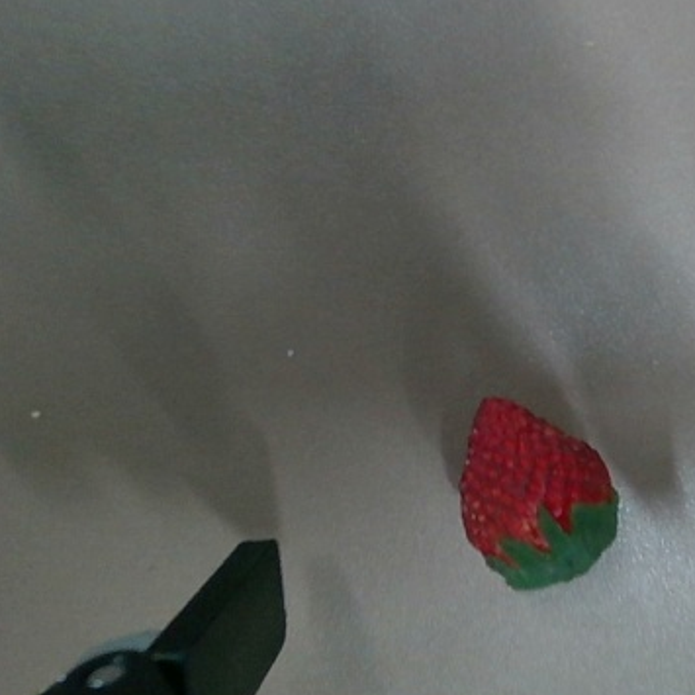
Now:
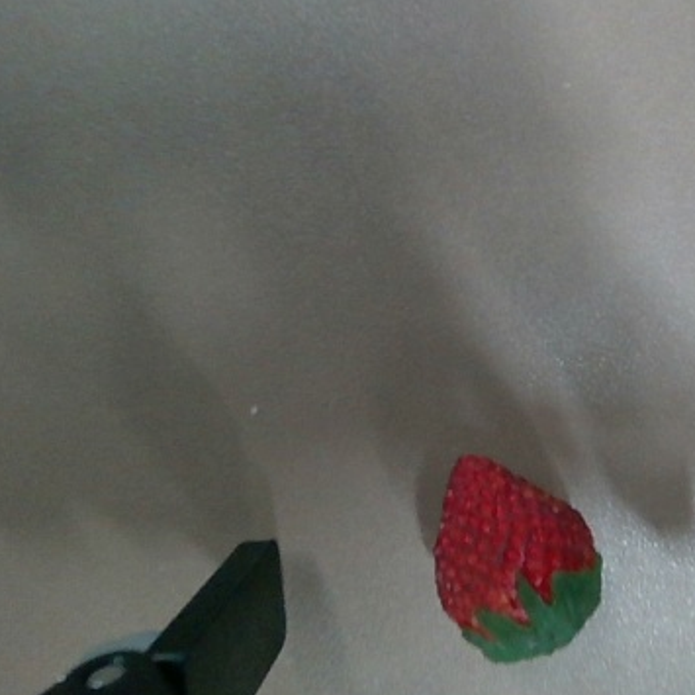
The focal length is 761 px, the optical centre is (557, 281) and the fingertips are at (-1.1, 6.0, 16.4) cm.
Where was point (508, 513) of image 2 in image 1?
[529, 449]
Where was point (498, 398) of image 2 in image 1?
[520, 345]
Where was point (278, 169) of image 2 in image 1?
[312, 124]
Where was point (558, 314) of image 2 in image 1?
[578, 264]
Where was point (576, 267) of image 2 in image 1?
[596, 219]
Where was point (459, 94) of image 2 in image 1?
[485, 52]
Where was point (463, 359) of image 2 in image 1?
[486, 307]
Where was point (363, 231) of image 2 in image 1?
[395, 183]
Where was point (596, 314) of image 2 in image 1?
[615, 265]
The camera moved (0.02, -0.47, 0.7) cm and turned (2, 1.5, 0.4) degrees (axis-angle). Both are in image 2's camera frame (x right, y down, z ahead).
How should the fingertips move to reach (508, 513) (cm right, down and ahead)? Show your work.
Match in image 1: (529, 449)
Lens distortion: small
Without the rotation = (529, 449) rotated by (-2, -1.5, -0.4) degrees = (510, 478)
Shift in y = 478 - 513 = -35 px
Pixels from centre = 478 - 281 = 197 px
Depth = (focal length * move down - pixels from centre * move ahead) / shift = (761 * (-0.47) - 197 * 0.7) / (-35) = (-357.67 - 137.9) / (-35) = -495.57 / (-35) = 14.2 cm
Right of the camera = (x - centre x) * depth / focal length = (508 - 557) * 14.2 / 761 = -0.9 cm
Down from the camera = (y - centre y) * depth / focal length = (513 - 281) * 14.2 / 761 = 4.3 cm
Offset = (right, down, depth) - fingertips = (-0.9, 4.3, 14.2) - (-1.1, 6.0, 16.4) = (0.2, -1.7, -2.2) cm
Would closing now pinch that exact spot? no
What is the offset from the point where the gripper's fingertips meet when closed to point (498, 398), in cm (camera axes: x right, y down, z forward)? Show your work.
Match in image 1: (520, 345)
Lens distortion: small
Without the rotation = (520, 345) rotated by (-2, -1.5, -0.4) degrees = (500, 372)
Shift in y = 372 - 398 = -26 px
Pixels from centre = 372 - 281 = 91 px
Depth = (focal length * move down - pixels from centre * move ahead) / shift = (761 * (-0.47) - 91 * 0.7) / (-26) = (-357.67 - 63.7) / (-26) = -421.37 / (-26) = 16.2 cm
Right of the camera = (x - centre x) * depth / focal length = (498 - 557) * 16.2 / 761 = -1.3 cm
Down from the camera = (y - centre y) * depth / focal length = (398 - 281) * 16.2 / 761 = 2.5 cm
Offset = (right, down, depth) - fingertips = (-1.3, 2.5, 16.2) - (-1.1, 6.0, 16.4) = (-0.2, -3.5, -0.2) cm
Would closing now pinch that exact spot? no
